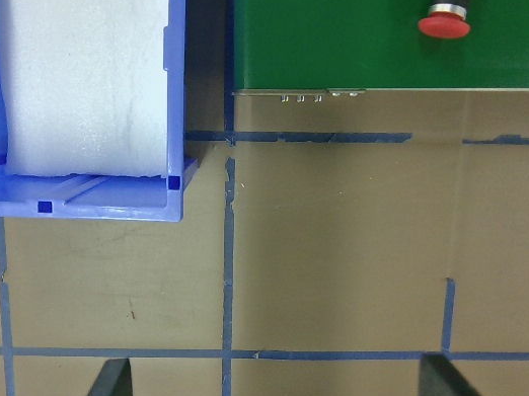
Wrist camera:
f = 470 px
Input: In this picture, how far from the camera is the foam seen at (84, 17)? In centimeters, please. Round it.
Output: About 43 centimeters.
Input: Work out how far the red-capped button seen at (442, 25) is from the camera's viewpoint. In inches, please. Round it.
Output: It's about 15 inches away.
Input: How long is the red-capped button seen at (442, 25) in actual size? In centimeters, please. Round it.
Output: My estimate is 4 centimeters.
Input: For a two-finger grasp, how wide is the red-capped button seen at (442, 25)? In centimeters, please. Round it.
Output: It's about 2 centimeters across.
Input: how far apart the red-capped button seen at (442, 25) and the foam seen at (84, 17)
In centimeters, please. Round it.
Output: Close to 31 centimeters.
